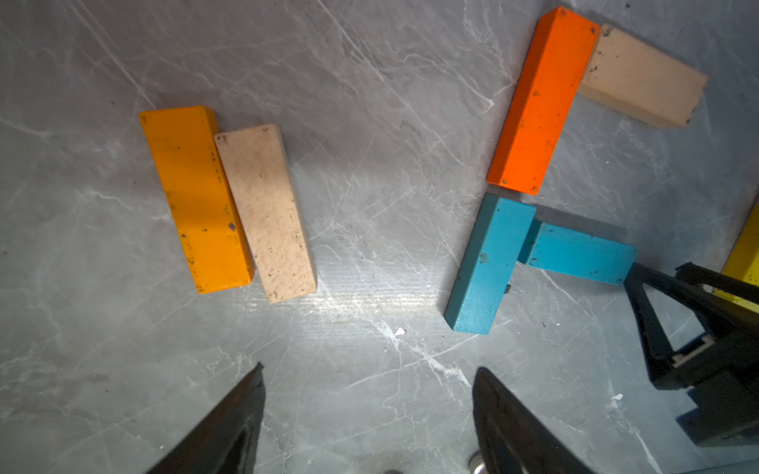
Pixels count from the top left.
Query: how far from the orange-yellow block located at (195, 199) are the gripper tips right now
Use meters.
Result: 0.115
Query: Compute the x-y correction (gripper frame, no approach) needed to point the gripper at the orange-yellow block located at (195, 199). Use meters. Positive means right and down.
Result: -0.087, -0.042
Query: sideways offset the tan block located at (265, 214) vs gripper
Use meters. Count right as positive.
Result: -0.056
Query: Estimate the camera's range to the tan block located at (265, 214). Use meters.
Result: 0.140
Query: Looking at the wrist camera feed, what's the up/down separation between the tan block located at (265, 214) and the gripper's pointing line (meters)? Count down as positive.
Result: -0.033
